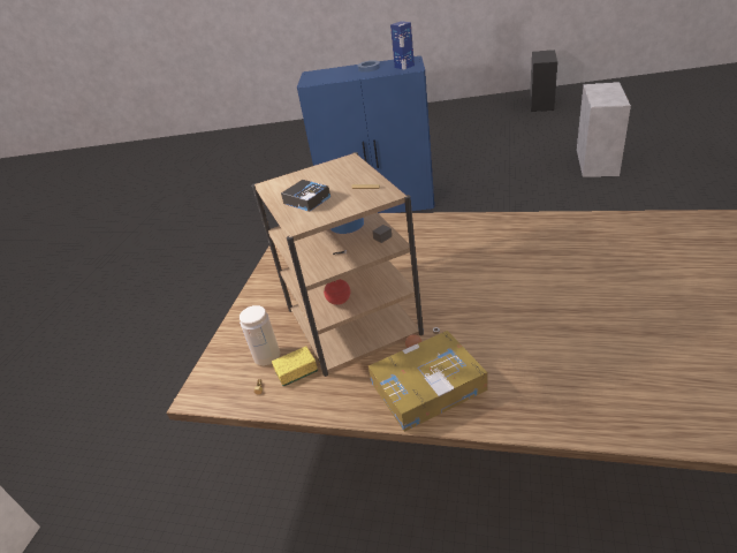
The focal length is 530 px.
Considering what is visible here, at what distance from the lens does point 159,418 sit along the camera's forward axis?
6.837ft

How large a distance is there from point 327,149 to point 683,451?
89.02 inches

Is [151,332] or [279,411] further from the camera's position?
[151,332]

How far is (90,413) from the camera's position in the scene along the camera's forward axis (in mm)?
2158

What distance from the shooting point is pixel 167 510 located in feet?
5.769

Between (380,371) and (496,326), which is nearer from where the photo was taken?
(380,371)

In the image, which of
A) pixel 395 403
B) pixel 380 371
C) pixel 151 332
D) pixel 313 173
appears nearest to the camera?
pixel 395 403

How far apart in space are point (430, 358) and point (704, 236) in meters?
0.952

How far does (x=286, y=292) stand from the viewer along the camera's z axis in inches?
58.87

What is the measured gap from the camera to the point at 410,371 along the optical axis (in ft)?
3.974

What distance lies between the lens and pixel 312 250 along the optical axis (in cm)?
127.3

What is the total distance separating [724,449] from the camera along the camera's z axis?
1024mm

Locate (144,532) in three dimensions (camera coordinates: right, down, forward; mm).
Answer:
(-719, 822, 1707)

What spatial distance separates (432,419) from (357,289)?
37.1 cm

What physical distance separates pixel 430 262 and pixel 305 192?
594mm

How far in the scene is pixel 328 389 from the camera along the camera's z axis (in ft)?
4.203

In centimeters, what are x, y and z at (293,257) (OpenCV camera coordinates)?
(-15.6, -3.9, 110.3)
